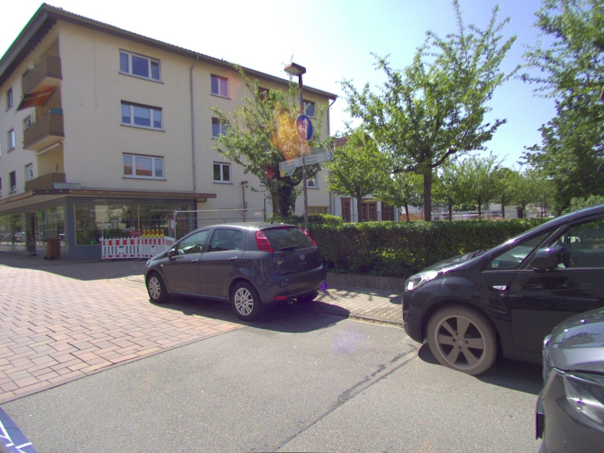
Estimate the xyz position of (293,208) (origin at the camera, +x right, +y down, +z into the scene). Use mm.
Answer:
(-237, -504, 10848)

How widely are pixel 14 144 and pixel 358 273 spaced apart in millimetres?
27349

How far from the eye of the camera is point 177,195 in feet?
69.4

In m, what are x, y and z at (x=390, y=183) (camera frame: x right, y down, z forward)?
(3.84, -1.83, 16.55)

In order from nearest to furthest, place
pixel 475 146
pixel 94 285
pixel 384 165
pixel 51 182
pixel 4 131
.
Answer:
pixel 475 146 → pixel 384 165 → pixel 94 285 → pixel 51 182 → pixel 4 131

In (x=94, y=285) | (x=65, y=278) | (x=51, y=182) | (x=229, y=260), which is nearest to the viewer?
(x=229, y=260)

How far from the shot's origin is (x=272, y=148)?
10426 millimetres

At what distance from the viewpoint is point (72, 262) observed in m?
17.8

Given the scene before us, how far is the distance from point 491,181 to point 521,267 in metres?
23.2

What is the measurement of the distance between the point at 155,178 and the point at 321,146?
15.3 meters

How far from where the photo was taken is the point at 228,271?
19.2 ft

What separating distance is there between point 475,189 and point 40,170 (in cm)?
2531

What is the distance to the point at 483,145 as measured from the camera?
22.0ft

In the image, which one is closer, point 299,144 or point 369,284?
point 369,284

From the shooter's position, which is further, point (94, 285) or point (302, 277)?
point (94, 285)

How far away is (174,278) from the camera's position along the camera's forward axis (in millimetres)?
6829

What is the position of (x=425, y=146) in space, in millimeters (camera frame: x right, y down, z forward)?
(2287, -1444, 7029)

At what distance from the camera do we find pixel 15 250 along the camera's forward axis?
2526 centimetres

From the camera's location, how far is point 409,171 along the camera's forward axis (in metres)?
8.19

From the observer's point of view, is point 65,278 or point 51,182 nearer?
point 65,278

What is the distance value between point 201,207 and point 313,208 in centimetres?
1044

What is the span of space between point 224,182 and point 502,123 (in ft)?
67.1

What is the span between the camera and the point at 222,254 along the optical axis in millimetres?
5926
